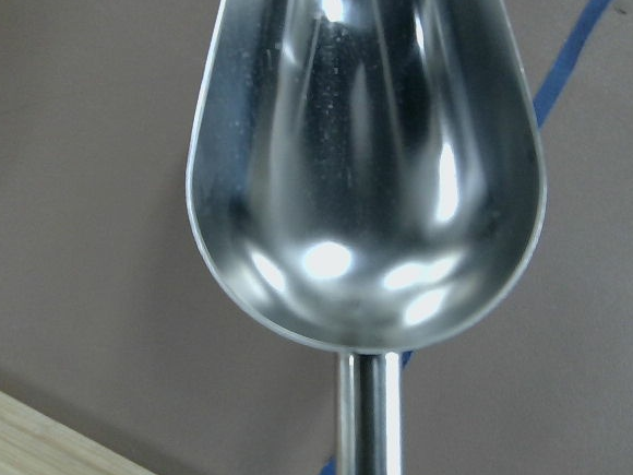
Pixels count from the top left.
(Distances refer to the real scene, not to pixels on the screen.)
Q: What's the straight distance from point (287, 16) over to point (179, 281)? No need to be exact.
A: 6 inches
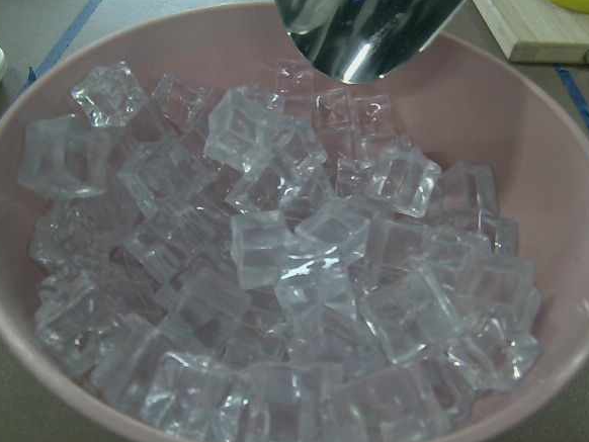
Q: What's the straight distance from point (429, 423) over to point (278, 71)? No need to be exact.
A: 7 inches
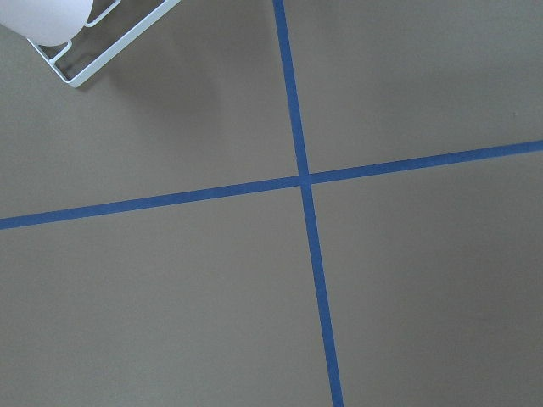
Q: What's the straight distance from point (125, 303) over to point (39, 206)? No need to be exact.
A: 5 inches
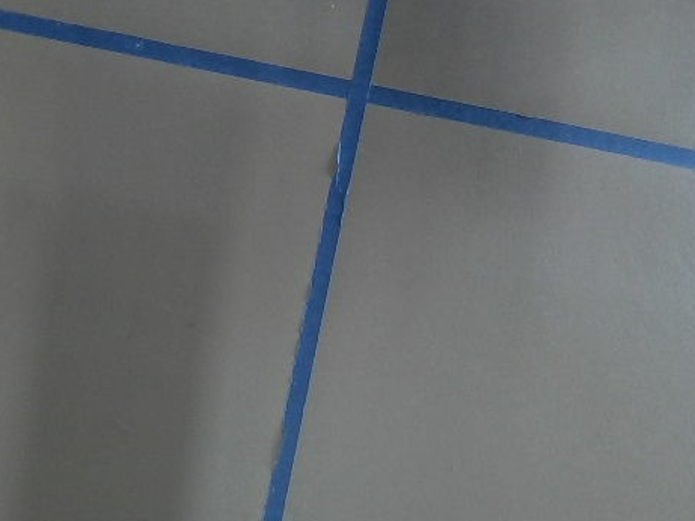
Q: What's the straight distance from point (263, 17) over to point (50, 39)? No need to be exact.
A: 4 inches
